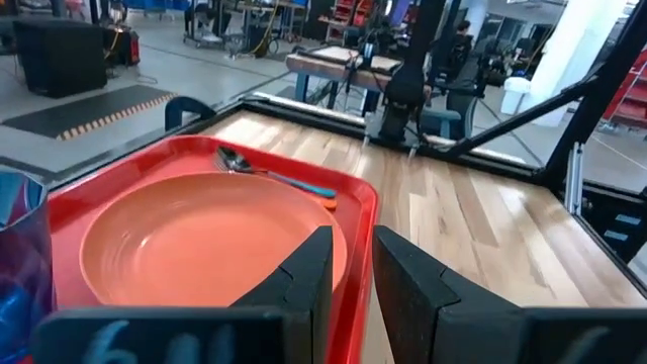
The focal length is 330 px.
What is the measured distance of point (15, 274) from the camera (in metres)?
0.198

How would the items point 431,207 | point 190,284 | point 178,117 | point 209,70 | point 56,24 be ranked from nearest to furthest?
point 190,284, point 431,207, point 178,117, point 56,24, point 209,70

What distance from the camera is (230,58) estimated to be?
527.9 centimetres

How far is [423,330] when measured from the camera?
2.56 inches

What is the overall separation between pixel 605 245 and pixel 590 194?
0.226m

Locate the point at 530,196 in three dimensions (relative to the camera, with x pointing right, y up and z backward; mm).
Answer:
(415, -24, -660)

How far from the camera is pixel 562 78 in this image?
381.9 centimetres

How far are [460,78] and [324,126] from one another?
144.1 centimetres

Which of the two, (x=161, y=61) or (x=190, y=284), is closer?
(x=190, y=284)

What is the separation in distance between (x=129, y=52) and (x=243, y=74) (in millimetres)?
1468

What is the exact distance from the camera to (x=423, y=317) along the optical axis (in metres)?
0.065

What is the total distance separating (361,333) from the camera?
0.930 feet

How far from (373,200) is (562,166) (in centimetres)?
49.3

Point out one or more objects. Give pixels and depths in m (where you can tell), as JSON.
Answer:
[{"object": "spoon", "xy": [268, 174]}, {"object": "plate", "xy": [202, 238], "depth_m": 0.364}]

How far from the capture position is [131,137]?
255.8 centimetres

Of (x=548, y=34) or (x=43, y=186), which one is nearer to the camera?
(x=43, y=186)

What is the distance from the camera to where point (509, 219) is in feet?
1.819

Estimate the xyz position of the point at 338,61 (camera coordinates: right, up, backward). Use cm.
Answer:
(7.1, 70.2, -185.6)
